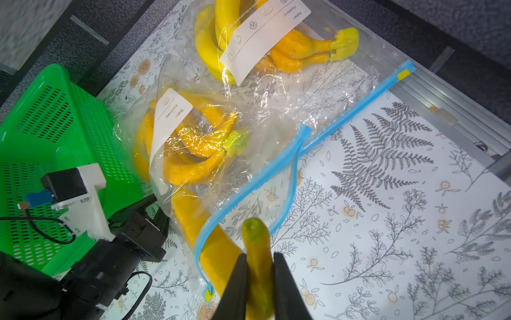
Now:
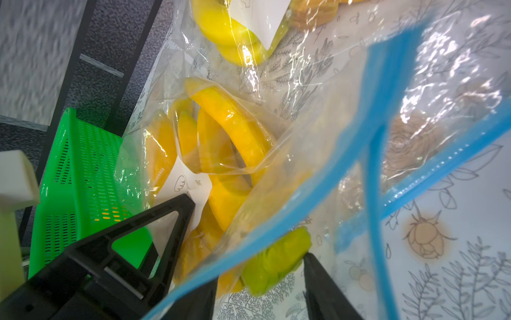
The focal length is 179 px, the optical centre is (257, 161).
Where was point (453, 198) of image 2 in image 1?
[306, 162]
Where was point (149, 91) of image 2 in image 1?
[135, 66]
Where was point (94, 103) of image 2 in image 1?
[72, 61]
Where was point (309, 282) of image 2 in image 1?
on the gripper
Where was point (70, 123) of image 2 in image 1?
[62, 78]
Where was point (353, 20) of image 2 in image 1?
[286, 76]
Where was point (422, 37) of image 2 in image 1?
[309, 95]
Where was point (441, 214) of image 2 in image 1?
[301, 168]
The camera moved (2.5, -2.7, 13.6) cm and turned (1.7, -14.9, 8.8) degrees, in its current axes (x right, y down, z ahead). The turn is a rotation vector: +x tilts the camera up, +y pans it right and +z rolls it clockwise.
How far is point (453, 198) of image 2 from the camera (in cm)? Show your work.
In image 1: (306, 162)
Lens distortion: small
Corrected for the turn = (306, 162) rotated by (-1.7, 14.9, -8.8) degrees = (361, 156)
Parallax in x = 361 - 453 = -92 px
Pixels from centre = 361 - 257 = 104 px
Depth = (focal length · move right - pixels from centre · move ahead) / parallax = (179 · 2.5 - 104 · 13.6) / (-92) = (447.5 - 1414.4) / (-92) = -966.9 / (-92) = 10.5 cm
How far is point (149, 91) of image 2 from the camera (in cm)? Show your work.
In image 1: (135, 66)
Lens distortion: small, but non-square pixels can throw off triangulation
Depth ≈ 38.0 cm
